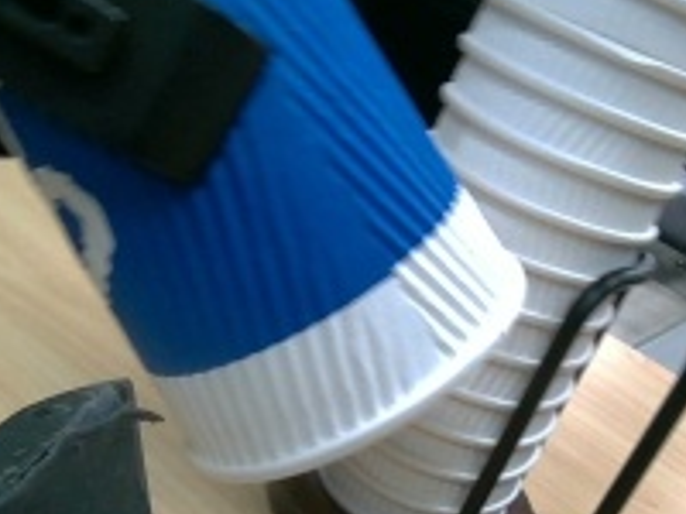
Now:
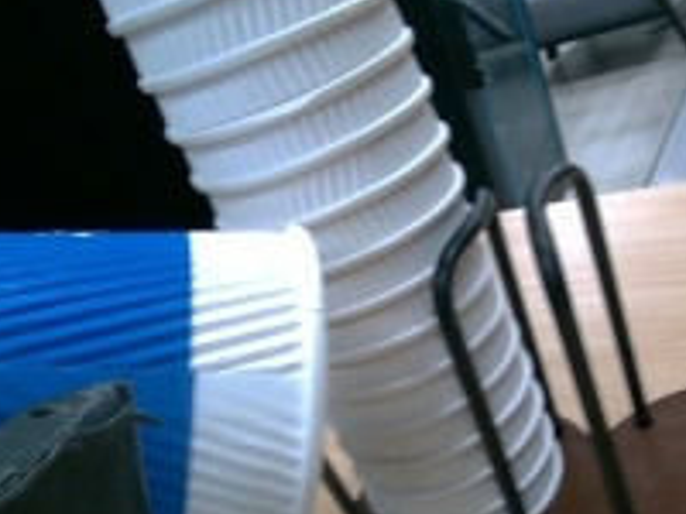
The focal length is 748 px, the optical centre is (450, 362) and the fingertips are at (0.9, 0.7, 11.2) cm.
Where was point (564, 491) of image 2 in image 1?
out of view
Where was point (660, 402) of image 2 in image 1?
out of view
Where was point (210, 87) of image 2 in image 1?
out of view
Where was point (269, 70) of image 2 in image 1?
[640, 12]
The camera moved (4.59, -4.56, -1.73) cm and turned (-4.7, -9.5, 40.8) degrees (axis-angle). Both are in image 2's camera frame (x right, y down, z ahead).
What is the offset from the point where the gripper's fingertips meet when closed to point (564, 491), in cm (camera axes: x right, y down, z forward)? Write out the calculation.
Match in image 1: out of view, so can't triangulate
Estimated depth ≈ 28.9 cm
Right of the camera = (x - centre x) × depth / focal length = (564 - 450) × 28.9 / 748 = 4.4 cm
Down from the camera = (y - centre y) × depth / focal length = (491 - 362) × 28.9 / 748 = 5.0 cm
Offset = (right, down, depth) - fingertips = (4.4, 5.0, 28.9) - (0.9, 0.7, 11.2) = (3.5, 4.3, 17.7) cm
Would closing now pinch that exact spot? no
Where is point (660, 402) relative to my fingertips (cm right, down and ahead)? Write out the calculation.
Match in image 1: out of view, so can't triangulate
Estimated depth ≈ 31.4 cm
Right of the camera = (x - centre x) × depth / focal length = (660 - 450) × 31.4 / 748 = 8.8 cm
Down from the camera = (y - centre y) × depth / focal length = (402 - 362) × 31.4 / 748 = 1.7 cm
Offset = (right, down, depth) - fingertips = (8.8, 1.7, 31.4) - (0.9, 0.7, 11.2) = (7.9, 1.0, 20.2) cm
Would closing now pinch that exact spot? no
